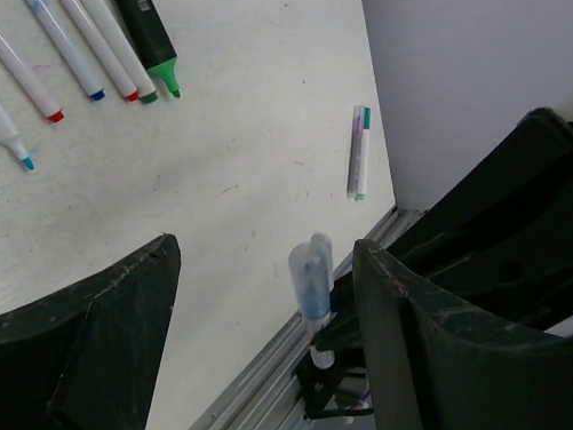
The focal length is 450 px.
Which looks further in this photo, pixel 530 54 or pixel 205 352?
pixel 530 54

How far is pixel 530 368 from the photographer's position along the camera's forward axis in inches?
1.80

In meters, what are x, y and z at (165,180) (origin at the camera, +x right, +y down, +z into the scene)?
(-0.089, -0.026, 0.328)

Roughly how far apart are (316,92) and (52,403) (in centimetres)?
46.9

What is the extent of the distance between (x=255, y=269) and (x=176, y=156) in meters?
0.137

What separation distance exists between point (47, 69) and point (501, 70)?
1.853 feet

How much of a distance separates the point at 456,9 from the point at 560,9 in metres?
0.122

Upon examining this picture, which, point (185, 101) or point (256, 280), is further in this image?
point (256, 280)

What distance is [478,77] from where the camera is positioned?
61.9cm

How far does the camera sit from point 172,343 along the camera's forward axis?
0.338 meters

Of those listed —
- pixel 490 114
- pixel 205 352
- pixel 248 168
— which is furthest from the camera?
pixel 490 114

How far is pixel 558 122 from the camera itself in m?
0.171

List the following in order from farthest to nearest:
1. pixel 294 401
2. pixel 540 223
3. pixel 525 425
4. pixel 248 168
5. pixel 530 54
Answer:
1. pixel 530 54
2. pixel 294 401
3. pixel 248 168
4. pixel 540 223
5. pixel 525 425

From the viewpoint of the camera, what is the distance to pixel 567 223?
158mm

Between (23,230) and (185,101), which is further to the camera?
(185,101)

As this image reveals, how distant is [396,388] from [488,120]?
2.078 feet

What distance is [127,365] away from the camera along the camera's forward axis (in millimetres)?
101

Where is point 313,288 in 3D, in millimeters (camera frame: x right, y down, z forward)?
(9, 25, 154)

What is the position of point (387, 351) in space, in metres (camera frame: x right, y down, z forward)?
(0.021, 0.029, 0.097)

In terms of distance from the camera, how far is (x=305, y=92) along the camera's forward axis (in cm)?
48.3

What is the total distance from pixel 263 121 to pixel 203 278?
0.159 metres

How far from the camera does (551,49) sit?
563mm

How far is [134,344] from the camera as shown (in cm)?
10.6
